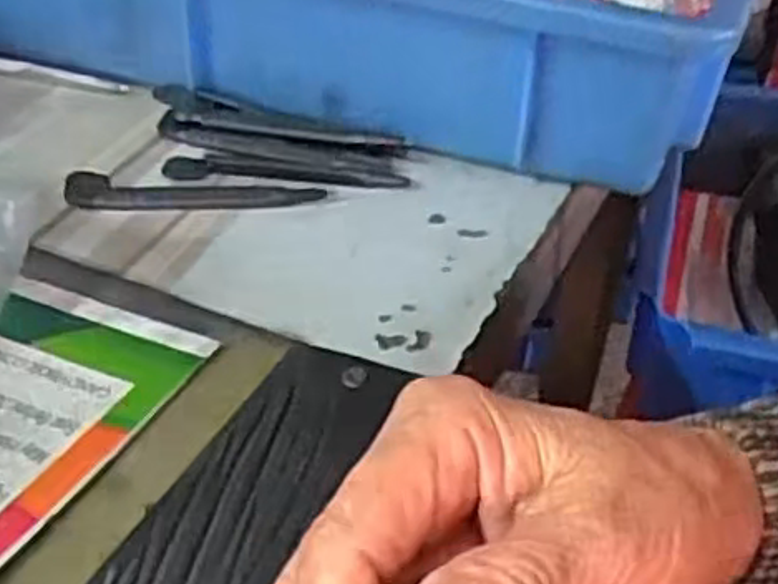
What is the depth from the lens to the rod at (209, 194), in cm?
40.5
